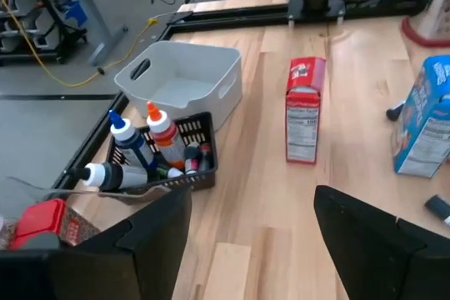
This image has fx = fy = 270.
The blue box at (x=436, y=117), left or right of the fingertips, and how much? 19.1 centimeters right.
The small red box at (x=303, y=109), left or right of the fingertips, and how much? 7.0 centimeters right.
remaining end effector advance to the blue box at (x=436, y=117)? 16.2 centimeters.
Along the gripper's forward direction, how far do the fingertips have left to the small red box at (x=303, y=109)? 20.0 centimeters.
